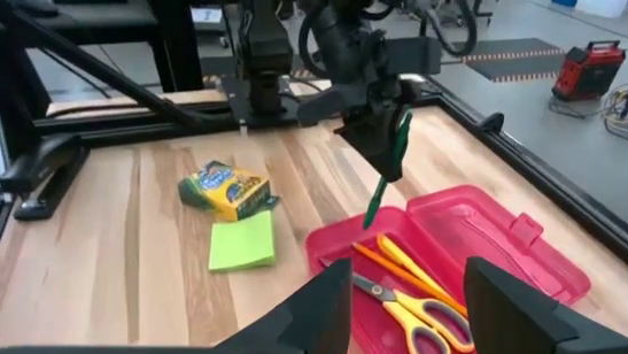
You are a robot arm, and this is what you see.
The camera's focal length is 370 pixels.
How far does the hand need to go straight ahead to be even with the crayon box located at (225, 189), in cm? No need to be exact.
38 centimeters or so.
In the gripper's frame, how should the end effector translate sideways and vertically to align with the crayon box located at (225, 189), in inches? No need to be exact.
It's 8 inches left and 4 inches down in the gripper's frame.
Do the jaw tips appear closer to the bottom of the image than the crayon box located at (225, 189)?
Yes.
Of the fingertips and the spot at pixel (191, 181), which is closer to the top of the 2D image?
The spot at pixel (191, 181) is closer to the top edge than the fingertips.
